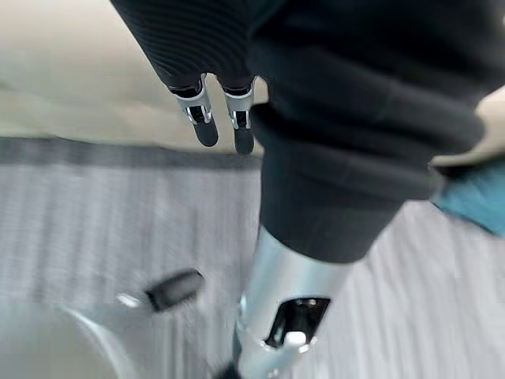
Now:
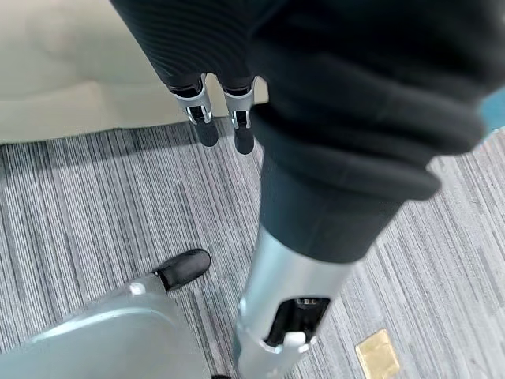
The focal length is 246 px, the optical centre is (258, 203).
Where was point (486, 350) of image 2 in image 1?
out of view
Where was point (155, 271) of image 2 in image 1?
[145, 284]
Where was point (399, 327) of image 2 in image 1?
out of view
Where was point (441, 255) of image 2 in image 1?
out of view
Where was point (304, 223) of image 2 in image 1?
on the gripper
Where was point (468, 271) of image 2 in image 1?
out of view
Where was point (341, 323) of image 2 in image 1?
out of view
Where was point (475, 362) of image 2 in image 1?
out of view
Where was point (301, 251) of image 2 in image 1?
on the gripper
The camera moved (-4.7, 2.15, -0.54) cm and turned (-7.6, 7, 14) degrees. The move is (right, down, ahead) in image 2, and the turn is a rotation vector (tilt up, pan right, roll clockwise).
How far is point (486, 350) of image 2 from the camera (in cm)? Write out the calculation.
In image 1: out of view, so can't triangulate
Depth ≈ 76.1 cm
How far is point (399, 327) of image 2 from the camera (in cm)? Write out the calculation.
In image 1: out of view, so can't triangulate
Depth ≈ 69.2 cm
